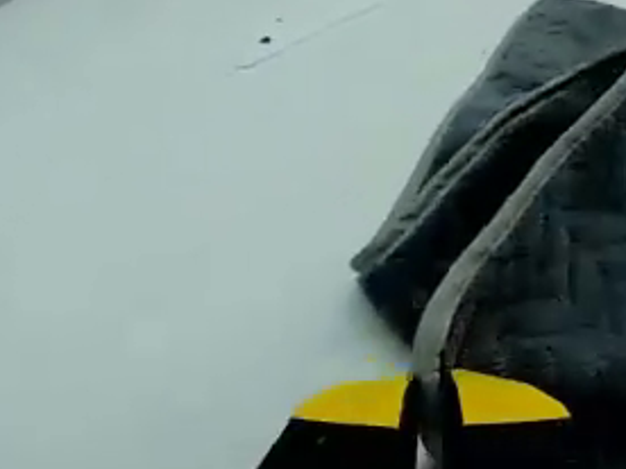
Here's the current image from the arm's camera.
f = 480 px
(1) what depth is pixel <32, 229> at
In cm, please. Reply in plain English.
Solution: Looking through the camera, pixel <32, 229> is about 28.3cm away.
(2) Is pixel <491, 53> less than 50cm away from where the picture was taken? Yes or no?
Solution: Yes.
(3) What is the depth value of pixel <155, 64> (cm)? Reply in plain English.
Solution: The range from the camera to pixel <155, 64> is 37.8cm.
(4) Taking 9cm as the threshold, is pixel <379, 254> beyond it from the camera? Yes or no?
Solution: Yes.
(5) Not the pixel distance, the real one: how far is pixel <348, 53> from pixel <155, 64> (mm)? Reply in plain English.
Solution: Between pixel <348, 53> and pixel <155, 64>, the distance is 170mm.
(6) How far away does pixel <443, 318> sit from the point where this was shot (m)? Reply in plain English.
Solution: The camera is separated from pixel <443, 318> by 0.118m.
